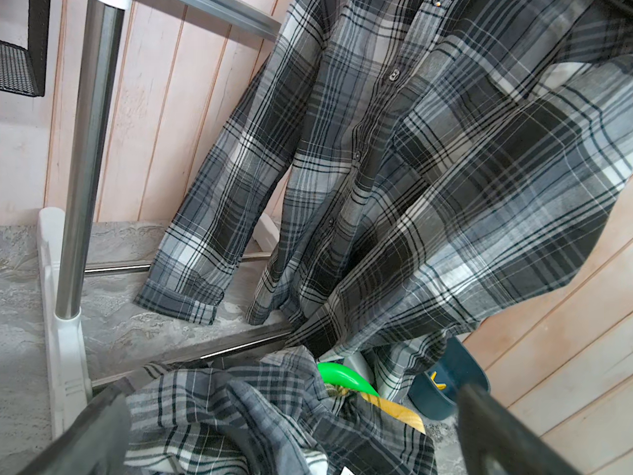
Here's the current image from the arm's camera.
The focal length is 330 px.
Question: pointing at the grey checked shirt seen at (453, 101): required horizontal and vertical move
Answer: right: 0.162m / up: 0.028m

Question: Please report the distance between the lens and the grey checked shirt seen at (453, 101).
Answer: 0.339m

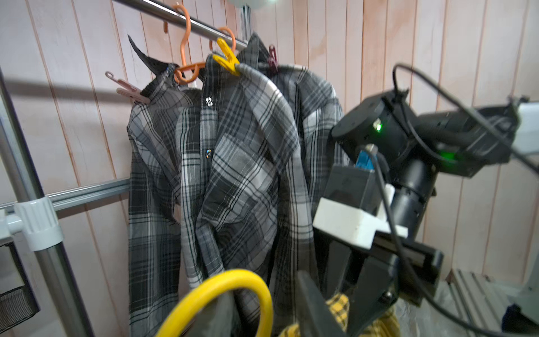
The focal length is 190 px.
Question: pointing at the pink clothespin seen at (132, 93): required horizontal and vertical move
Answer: left: 0.249m / up: 0.053m

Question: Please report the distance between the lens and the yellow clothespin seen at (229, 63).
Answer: 0.263m

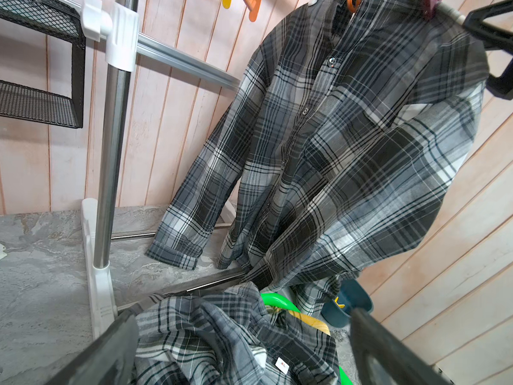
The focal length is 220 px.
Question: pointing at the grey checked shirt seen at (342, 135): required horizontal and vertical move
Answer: right: 0.158m / up: 0.015m

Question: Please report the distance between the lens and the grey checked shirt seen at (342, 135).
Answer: 0.344m

